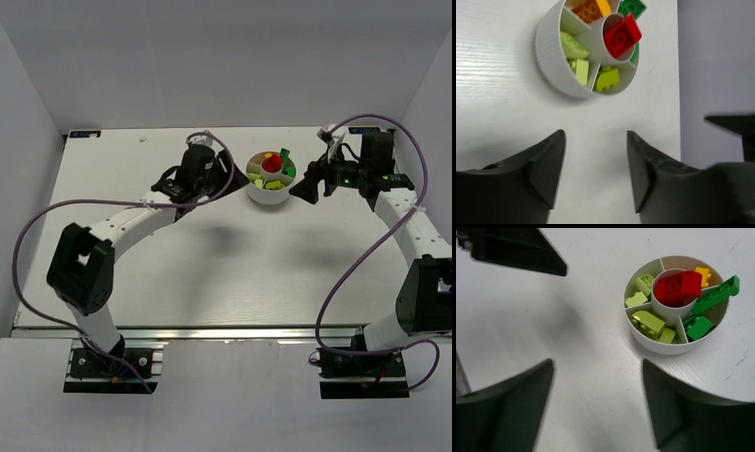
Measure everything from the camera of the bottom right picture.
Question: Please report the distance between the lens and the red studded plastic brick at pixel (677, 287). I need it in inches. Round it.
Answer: The camera is 9 inches from the red studded plastic brick at pixel (677, 287).

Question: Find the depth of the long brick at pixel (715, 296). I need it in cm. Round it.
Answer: Close to 24 centimeters.

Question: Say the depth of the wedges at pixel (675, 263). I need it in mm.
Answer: That's 295 millimeters.

